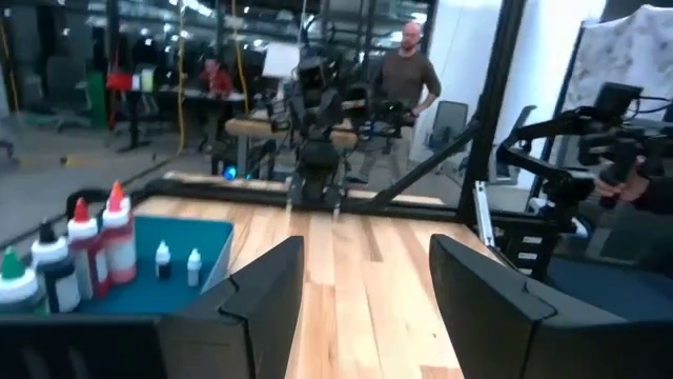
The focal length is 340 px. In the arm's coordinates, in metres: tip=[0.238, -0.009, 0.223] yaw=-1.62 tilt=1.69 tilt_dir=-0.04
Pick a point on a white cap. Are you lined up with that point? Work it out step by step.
White cap: pixel (49, 253)
Going straight down, the gripper lands: below the image
Gap right in the image ≈ -0.285 m
Gap up in the image ≈ 0.211 m
Image right, in the arm's axes = (cos(yaw), sin(yaw)) = (cos(-1.62), sin(-1.62)) = (-0.049, -0.999)
Image up, in the arm's axes = (-sin(yaw), cos(yaw)) = (0.999, -0.049)
Move = gap right * image right + gap up * image up = -0.285 * (-0.049, -0.999) + 0.211 * (0.999, -0.049) = (0.225, 0.274) m
New position = tip + move = (0.238, -0.009) + (0.225, 0.274) = (0.463, 0.265) m
Length of the move = sqrt(0.225^2 + 0.274^2) = 0.355 m
Lined up (within 0.02 m)? 0.355 >= 0.02, so no
